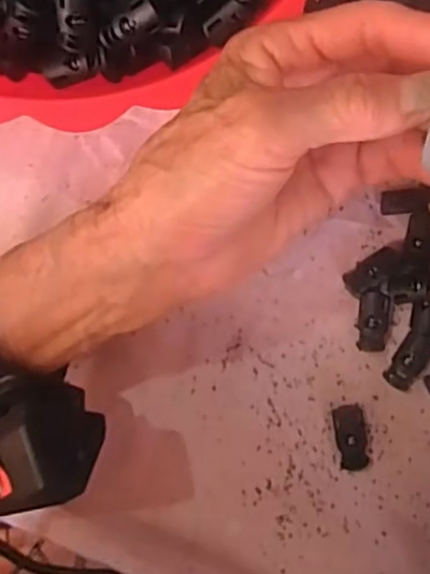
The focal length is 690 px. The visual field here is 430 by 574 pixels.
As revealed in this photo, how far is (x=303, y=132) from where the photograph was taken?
0.654ft

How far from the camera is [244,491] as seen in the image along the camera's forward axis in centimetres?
32.2

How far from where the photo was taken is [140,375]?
1.052ft

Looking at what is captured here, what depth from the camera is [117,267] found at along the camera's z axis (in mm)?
229

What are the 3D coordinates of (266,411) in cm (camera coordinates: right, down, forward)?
(2.4, 5.6, 32.2)

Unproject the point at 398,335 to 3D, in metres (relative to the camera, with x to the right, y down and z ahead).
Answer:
(0.086, 0.022, 0.318)

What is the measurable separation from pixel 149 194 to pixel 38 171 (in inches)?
4.94

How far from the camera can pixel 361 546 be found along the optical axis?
323 millimetres

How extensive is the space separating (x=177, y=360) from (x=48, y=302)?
0.289 feet

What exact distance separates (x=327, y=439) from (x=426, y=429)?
0.047 meters

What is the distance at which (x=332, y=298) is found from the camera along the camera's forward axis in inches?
12.52

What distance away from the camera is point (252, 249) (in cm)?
24.2

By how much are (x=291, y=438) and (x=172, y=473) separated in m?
0.055

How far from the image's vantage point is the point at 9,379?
26.8 centimetres

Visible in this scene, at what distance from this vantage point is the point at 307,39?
0.219 meters

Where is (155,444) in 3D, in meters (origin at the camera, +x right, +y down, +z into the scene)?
(-0.025, 0.069, 0.322)
